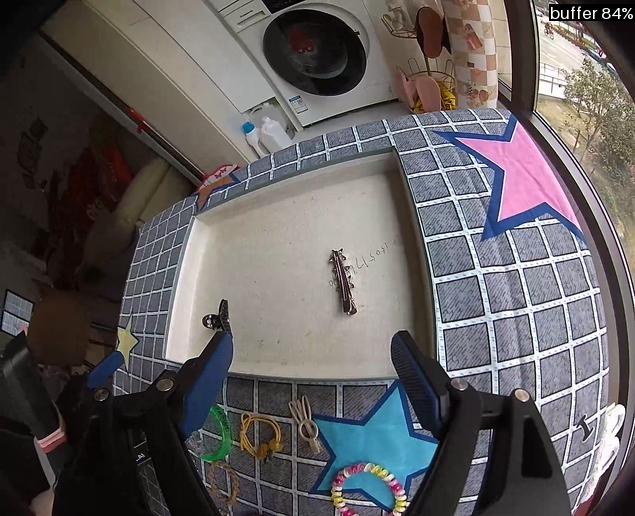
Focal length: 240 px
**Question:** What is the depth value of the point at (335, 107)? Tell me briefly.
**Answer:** Around 111.6 cm.

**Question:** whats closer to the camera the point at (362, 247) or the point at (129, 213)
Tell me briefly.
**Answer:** Should be the point at (362, 247).

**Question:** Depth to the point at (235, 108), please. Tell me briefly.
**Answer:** Looks like 110.1 cm.

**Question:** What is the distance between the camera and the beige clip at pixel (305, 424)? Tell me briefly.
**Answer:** Approximately 18.3 cm.

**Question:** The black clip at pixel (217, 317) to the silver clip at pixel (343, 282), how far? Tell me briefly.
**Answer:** About 14.0 cm.

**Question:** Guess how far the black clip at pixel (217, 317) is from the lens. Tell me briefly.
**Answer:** Around 24.7 cm.

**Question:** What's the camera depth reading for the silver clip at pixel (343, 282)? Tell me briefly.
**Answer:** The depth is 21.2 cm.

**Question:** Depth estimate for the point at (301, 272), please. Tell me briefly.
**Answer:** I'd say 24.2 cm.

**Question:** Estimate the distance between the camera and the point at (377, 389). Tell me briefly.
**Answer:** Maybe 17.5 cm.

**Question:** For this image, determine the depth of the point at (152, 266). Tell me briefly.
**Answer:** The depth is 40.2 cm.

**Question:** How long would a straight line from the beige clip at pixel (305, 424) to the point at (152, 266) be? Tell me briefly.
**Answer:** About 40.1 cm.

